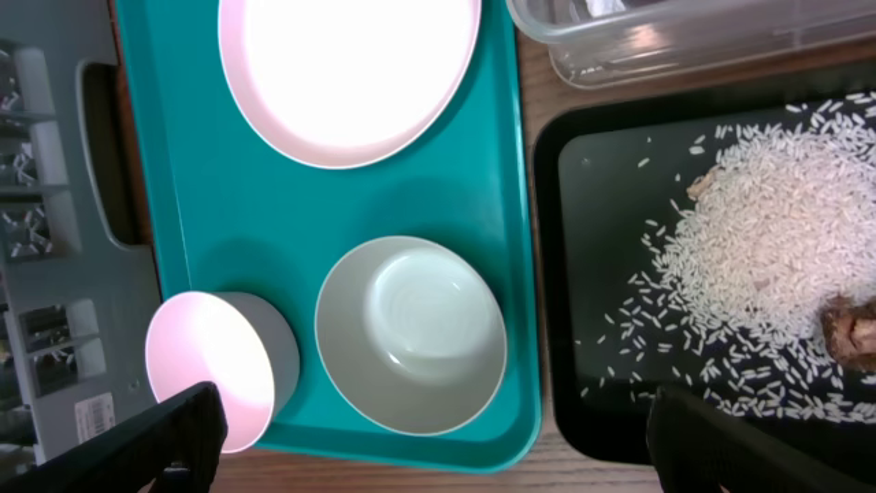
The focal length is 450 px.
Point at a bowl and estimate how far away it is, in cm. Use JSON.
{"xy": [412, 340], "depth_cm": 30.6}
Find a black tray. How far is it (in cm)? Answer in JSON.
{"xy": [594, 252], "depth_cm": 26.3}
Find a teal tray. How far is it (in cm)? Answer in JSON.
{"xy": [260, 217], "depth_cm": 34.2}
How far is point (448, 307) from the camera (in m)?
0.293
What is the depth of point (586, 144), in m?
0.257
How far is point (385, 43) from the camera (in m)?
0.285
